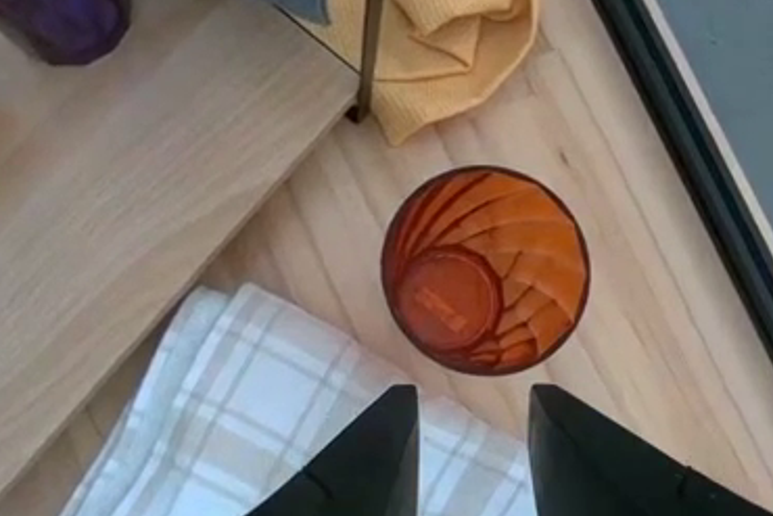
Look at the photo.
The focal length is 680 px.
Is the orange cup at <485, 270> on the gripper's line, within 5 centimeters?
Answer:
no
In a straight line, how far is the yellow cloth at <456, 19> from the fingertips (cm)? Roughly is fine.
Answer:
approximately 34 centimeters
Is the gripper going to be short of the orange cup at <485, 270> even after moving 10 centimeters in the direction it points?
Answer:
yes
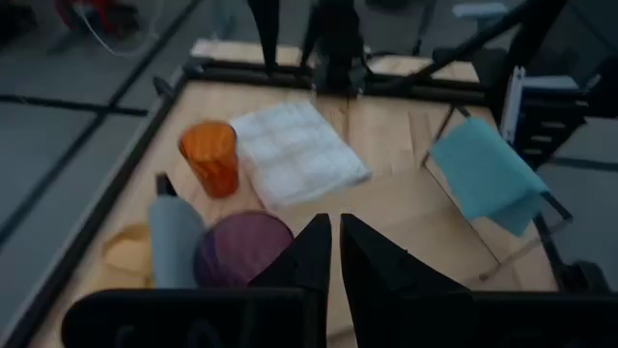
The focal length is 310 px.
In a straight line, how far is the tumbler at <243, 248> from the fingertips (cm)? Roughly is fine.
Answer:
approximately 19 centimeters
